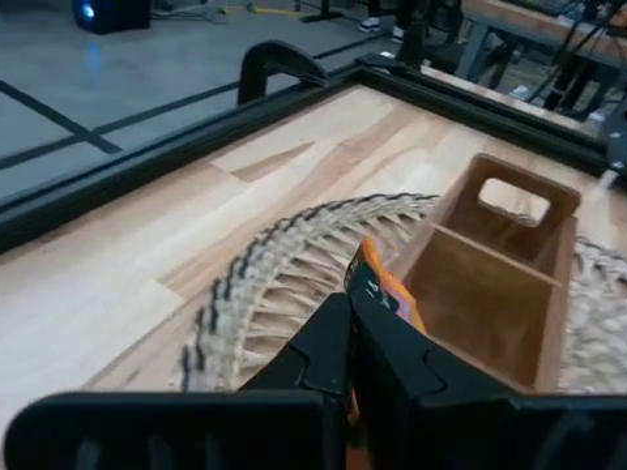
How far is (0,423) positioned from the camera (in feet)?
0.528

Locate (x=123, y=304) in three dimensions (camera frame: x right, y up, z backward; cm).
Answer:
(-9.8, -3.6, -21.6)

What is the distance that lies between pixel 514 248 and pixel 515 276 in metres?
0.079

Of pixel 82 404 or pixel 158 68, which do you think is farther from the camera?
pixel 158 68

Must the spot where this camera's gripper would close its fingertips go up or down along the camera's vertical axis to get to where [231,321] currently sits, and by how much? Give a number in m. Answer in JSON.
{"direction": "down", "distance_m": 0.025}

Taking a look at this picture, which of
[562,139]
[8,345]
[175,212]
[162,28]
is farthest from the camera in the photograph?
[162,28]

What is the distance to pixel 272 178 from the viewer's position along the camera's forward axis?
1.105 ft

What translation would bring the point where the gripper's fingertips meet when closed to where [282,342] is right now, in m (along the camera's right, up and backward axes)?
(-0.025, -0.035, -0.105)

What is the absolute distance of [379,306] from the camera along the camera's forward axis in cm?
9.5

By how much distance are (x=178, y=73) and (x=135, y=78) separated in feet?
0.864

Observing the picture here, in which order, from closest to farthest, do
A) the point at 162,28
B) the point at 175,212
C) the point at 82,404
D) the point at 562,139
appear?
the point at 82,404
the point at 175,212
the point at 562,139
the point at 162,28

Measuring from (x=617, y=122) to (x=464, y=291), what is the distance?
484mm

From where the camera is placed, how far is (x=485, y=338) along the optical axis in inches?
8.95

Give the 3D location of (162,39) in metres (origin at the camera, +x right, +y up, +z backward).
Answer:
(-1.046, 1.352, -2.918)

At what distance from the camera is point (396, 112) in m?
0.503

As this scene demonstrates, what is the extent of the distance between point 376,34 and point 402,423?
170.08 inches

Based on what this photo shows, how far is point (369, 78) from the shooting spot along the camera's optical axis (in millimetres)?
550

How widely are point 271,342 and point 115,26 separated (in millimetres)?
3209

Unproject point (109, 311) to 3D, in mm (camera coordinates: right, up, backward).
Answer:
(-103, -38, -211)

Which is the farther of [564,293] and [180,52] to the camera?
[180,52]

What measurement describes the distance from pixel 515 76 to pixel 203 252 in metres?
3.013

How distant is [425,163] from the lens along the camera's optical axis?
1.349ft

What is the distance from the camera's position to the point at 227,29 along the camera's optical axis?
3.355 metres

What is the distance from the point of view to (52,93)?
6.722 feet

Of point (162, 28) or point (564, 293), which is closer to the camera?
point (564, 293)

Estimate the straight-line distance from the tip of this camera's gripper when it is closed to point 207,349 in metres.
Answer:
0.116

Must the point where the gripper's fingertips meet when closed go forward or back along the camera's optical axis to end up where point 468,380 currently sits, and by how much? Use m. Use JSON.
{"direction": "back", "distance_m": 0.048}
